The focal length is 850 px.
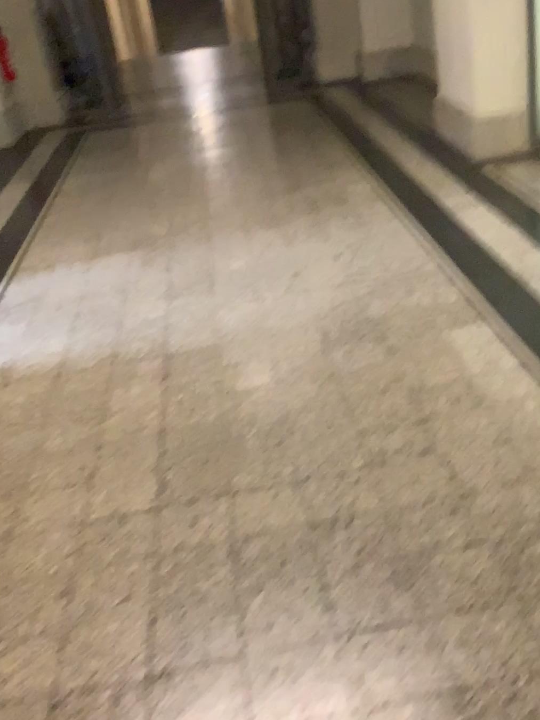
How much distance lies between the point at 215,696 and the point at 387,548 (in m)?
0.56

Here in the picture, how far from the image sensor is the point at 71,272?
14.2 feet

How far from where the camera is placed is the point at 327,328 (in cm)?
331

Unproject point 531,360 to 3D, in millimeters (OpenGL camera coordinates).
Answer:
(880, -1, -2837)

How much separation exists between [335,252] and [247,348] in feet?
3.33

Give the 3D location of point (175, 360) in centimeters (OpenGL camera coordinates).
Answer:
(-36, 0, -326)

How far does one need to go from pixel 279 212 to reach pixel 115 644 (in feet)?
10.5

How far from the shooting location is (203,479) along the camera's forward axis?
98.4 inches

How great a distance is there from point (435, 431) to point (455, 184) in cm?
267

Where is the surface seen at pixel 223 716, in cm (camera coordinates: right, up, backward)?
(-9, -71, -172)

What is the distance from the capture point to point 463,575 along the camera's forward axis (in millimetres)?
1967

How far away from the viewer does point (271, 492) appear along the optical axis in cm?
239

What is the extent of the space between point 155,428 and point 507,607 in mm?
1348

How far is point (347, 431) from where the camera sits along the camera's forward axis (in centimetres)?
261

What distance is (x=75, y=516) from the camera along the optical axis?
243 cm

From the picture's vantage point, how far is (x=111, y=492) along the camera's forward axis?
251cm

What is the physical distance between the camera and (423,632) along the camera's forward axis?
1.83m
